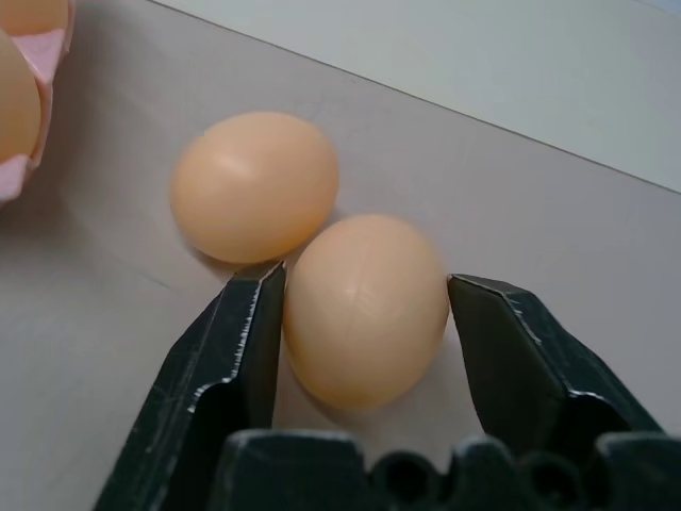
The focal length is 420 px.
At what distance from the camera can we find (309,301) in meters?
0.092

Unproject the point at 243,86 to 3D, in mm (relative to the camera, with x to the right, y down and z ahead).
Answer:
(-36, -65, 163)

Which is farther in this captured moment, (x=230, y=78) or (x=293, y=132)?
(x=230, y=78)

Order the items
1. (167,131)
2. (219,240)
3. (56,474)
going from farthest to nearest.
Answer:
(167,131) → (219,240) → (56,474)

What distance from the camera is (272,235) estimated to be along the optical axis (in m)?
0.105

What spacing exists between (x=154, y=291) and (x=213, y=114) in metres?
0.073

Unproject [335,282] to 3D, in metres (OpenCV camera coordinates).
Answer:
(0.000, 0.006, 0.090)

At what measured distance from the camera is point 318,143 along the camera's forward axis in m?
0.115

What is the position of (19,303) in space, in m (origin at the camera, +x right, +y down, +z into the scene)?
(-0.073, 0.012, 0.097)

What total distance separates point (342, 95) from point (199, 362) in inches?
5.82

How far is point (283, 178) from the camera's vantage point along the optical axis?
0.336ft

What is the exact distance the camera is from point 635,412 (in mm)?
60

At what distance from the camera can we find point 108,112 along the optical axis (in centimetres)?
13.5

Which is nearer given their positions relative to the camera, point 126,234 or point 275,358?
point 275,358

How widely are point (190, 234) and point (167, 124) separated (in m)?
0.056

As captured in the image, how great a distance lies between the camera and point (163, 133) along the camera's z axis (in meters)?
0.137

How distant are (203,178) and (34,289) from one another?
49 millimetres

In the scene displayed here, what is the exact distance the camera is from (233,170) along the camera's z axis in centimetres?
9.8

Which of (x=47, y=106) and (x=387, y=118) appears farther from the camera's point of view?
(x=387, y=118)

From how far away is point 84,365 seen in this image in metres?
0.093

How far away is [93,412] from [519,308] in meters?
0.088

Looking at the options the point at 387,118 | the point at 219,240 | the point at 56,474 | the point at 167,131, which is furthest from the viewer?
the point at 387,118
